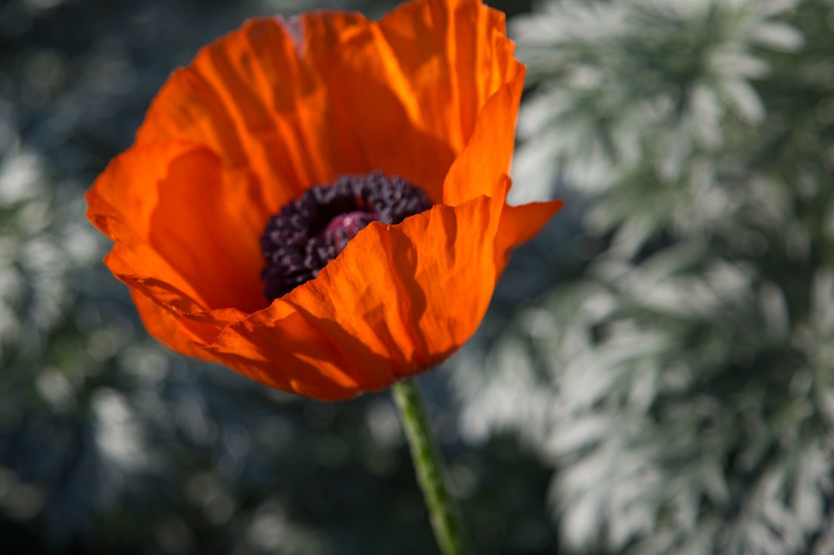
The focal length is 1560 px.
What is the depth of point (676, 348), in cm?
42.6
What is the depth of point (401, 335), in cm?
29.4
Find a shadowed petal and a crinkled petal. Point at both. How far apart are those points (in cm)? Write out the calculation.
Shadowed petal: pixel (379, 304), depth ≈ 28.8 cm
Crinkled petal: pixel (340, 94), depth ≈ 33.8 cm
Offset across the image ≈ 4.2 cm
Depth offset = 33.8 - 28.8 = 5.0 cm
Total distance = √(offset across the image² + depth offset²) = √(4.2² + 5.0²) = 6.5 cm
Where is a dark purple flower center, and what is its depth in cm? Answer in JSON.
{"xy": [330, 225], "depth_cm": 32.2}
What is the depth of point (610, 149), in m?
0.423
